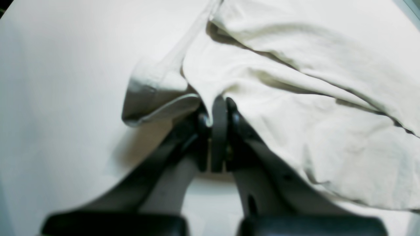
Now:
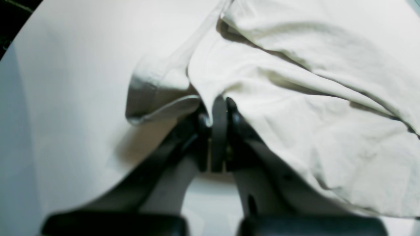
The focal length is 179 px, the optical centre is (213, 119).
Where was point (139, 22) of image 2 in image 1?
[104, 14]
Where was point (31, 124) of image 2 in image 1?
out of view
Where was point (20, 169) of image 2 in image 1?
out of view
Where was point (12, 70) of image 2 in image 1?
out of view
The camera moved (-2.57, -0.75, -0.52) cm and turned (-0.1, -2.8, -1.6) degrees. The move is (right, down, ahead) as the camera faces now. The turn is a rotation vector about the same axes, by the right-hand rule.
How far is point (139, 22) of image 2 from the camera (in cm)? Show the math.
Same point in image 1: (104, 14)
Lens distortion: small
With the camera's turn undone = (104, 14) rotated by (0.1, 2.8, 1.6) degrees = (118, 14)
Parallax in x = 118 − 139 = -21 px
Pixels from centre = 118 − 213 = -95 px
Depth = (focal length × move right − pixels from centre × move ahead) / parallax = (179 × (-2.57) − (-95) × (-0.52)) / (-21) = (-460.03 − 49.4) / (-21) = -509.43 / (-21) = 24.3 cm
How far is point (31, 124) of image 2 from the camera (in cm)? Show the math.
Same point in image 1: out of view, so can't triangulate
Depth by eye ≈ 18.8 cm
